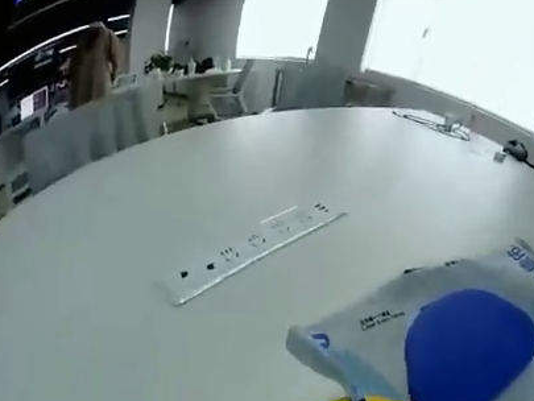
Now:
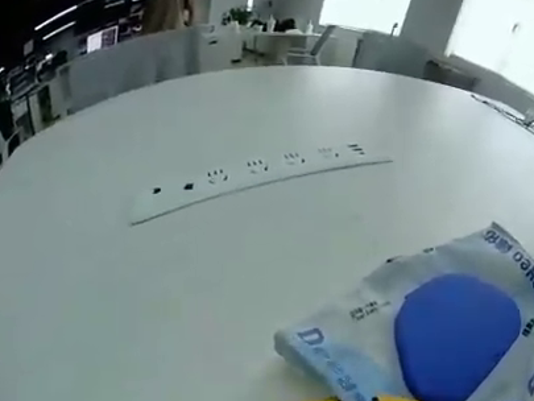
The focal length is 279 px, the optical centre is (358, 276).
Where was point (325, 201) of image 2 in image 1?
[317, 259]
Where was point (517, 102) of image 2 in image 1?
[435, 105]
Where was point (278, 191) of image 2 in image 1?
[282, 259]
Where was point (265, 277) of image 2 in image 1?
[302, 323]
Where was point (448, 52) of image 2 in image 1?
[363, 68]
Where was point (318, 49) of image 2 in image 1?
[240, 86]
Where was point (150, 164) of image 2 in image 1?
[161, 249]
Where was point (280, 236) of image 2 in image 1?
[299, 293]
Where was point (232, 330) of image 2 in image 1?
[297, 361]
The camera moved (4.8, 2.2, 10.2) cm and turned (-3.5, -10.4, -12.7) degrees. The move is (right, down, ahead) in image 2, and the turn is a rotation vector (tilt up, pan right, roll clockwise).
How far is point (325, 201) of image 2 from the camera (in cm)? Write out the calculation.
In image 1: (317, 259)
Lens distortion: small
Corrected for the turn = (317, 259) rotated by (3.5, 10.4, 12.7) degrees = (374, 239)
Disparity in x = 374 - 325 = 49 px
Pixels from centre = 374 - 358 = 16 px
Depth = (focal length × move right - pixels from centre × move ahead) / disparity = (279 × 4.8 - 16 × 10.2) / 49 = (1339.2 - 163.2) / 49 = 1176 / 49 = 24.0 cm
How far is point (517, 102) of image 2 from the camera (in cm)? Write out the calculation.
In image 1: (435, 105)
Lens distortion: too large to triangulate
Depth by eye ≈ 165.2 cm
